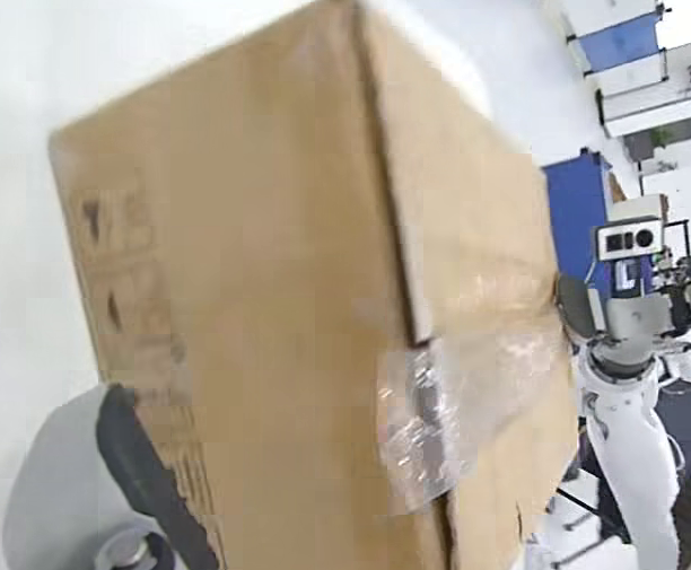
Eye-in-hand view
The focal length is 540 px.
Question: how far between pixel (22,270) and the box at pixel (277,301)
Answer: ~11.9 centimeters

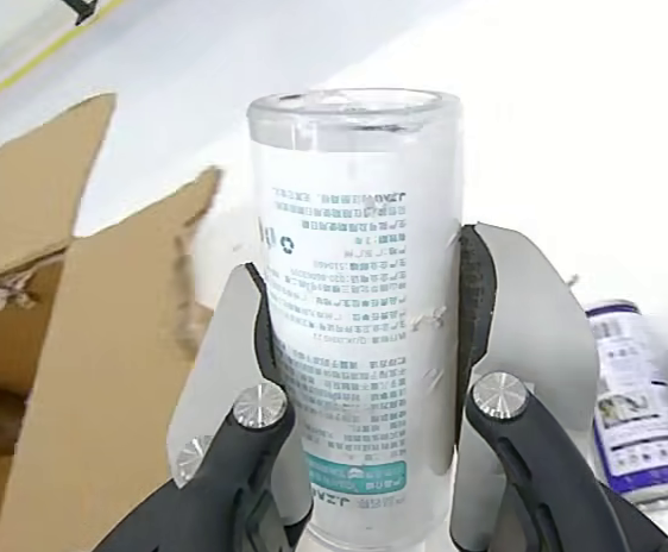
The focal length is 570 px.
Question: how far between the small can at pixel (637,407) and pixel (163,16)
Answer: ~280.1 centimeters

